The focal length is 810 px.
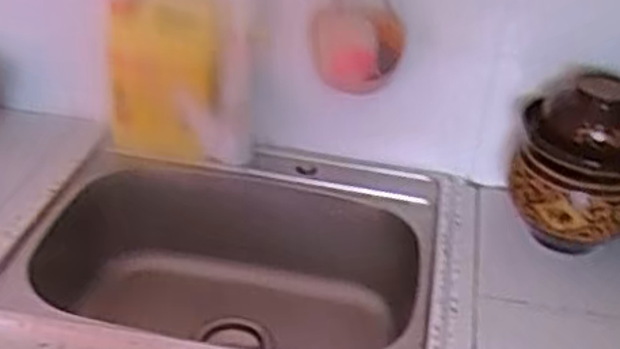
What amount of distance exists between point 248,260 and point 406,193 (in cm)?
25.2

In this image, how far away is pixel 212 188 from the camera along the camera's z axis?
3.907 ft

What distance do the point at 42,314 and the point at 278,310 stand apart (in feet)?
1.189

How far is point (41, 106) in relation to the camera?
4.148 ft

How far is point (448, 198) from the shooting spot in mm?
1119

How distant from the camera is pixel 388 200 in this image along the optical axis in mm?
1126

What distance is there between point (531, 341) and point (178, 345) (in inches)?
16.19

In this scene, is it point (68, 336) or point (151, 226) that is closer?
point (68, 336)

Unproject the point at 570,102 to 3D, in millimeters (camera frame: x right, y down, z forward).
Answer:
(318, -88, 973)

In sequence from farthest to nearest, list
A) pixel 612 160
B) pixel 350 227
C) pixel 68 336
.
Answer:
pixel 350 227 → pixel 612 160 → pixel 68 336

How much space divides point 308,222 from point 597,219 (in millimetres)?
405

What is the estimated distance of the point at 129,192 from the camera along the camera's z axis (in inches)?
46.93

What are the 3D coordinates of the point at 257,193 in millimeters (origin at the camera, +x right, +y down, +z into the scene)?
(-76, 28, 1178)

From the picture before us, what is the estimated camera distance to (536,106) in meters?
1.009

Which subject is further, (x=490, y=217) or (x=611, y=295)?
(x=490, y=217)

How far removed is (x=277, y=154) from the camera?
4.005 ft

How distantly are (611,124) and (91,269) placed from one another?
729 mm

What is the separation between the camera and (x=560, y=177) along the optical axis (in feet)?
3.159

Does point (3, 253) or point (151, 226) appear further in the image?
point (151, 226)

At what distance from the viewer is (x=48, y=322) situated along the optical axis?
875 millimetres

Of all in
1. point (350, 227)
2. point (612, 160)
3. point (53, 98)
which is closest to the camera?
point (612, 160)

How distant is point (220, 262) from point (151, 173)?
16.6 centimetres

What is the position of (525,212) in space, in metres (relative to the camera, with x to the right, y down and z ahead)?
(0.269, 0.047, 0.992)
